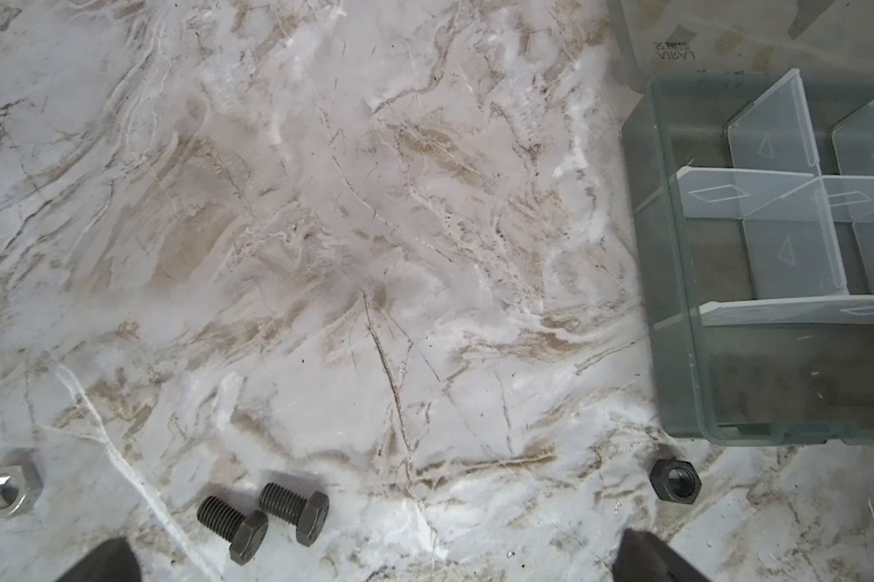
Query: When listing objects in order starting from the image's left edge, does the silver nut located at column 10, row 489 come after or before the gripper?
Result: Before
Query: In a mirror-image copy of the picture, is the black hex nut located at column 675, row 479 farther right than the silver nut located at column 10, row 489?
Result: No
